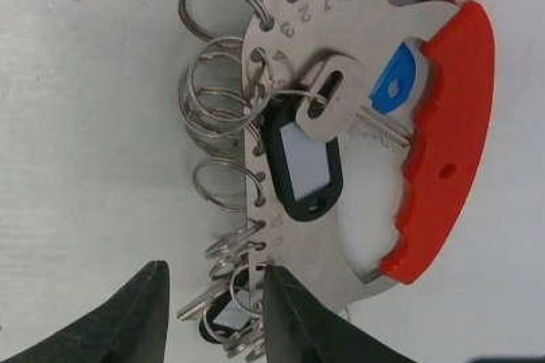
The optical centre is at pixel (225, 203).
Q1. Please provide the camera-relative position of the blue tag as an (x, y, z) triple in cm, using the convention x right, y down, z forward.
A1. (5.3, -3.7, 16.5)

